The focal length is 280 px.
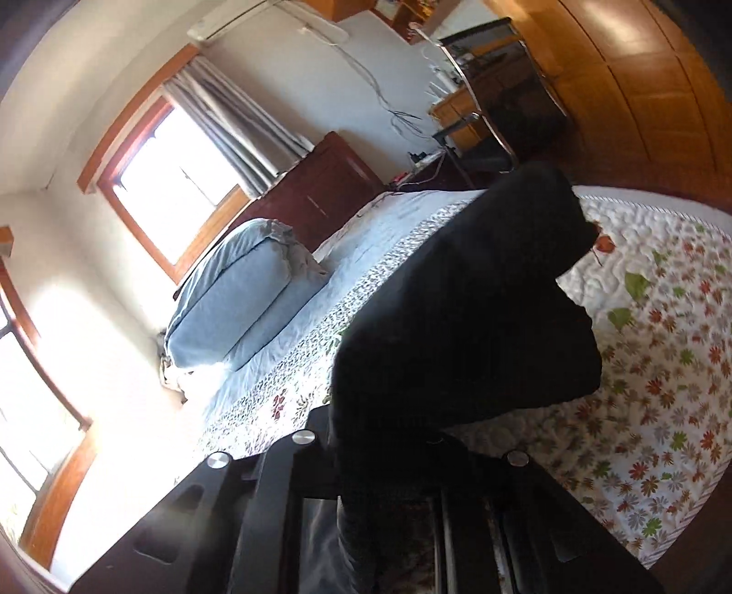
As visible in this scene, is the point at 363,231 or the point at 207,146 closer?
the point at 363,231

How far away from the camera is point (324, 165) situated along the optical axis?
5.331 ft

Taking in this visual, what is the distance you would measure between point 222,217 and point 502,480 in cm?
208.9

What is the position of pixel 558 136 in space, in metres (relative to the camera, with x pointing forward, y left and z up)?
(0.758, -0.771, 0.702)

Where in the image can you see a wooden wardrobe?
(641, 77)

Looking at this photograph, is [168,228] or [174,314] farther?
[168,228]

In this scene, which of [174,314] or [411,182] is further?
[411,182]

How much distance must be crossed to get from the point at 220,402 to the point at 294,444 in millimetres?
1068

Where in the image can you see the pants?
(466, 311)

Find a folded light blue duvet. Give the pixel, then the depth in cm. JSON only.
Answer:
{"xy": [238, 297], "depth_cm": 93.2}

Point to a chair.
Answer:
[494,114]

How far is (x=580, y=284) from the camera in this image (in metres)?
0.21

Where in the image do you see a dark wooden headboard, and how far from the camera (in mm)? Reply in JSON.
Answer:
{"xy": [320, 192], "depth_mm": 1679}

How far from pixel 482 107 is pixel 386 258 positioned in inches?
26.09

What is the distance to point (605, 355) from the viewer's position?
15.3cm

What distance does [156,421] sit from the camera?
58.61 inches

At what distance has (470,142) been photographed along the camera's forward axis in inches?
59.46

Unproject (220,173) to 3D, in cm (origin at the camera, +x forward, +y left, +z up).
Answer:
(168.5, 106.3, 101.9)

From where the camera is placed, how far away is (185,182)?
1.65 meters

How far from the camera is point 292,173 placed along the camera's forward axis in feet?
5.33

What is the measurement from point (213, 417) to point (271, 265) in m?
0.59

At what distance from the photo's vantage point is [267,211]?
66.32 inches
